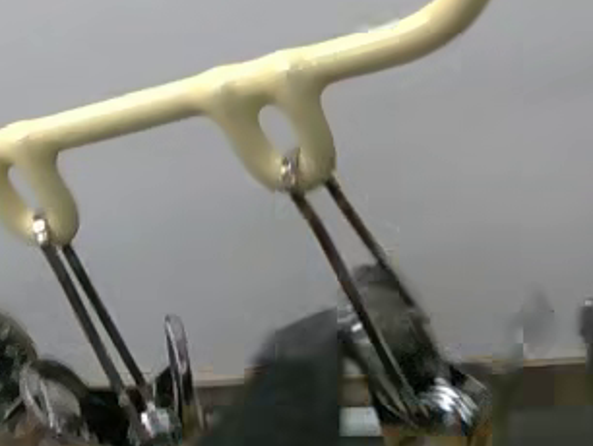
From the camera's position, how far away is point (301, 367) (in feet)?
0.29

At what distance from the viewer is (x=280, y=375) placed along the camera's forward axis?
0.09 metres

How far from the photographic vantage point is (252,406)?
80 millimetres

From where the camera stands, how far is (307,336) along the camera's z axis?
0.10 metres
